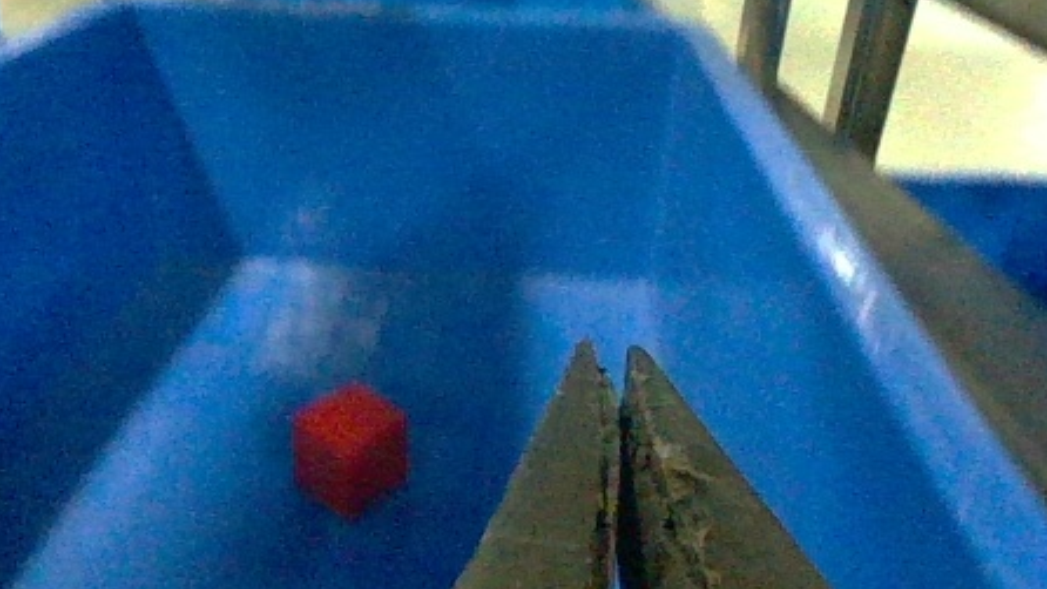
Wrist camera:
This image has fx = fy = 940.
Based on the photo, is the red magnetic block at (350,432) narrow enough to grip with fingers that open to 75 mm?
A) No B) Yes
B
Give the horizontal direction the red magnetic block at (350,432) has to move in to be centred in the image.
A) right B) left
A
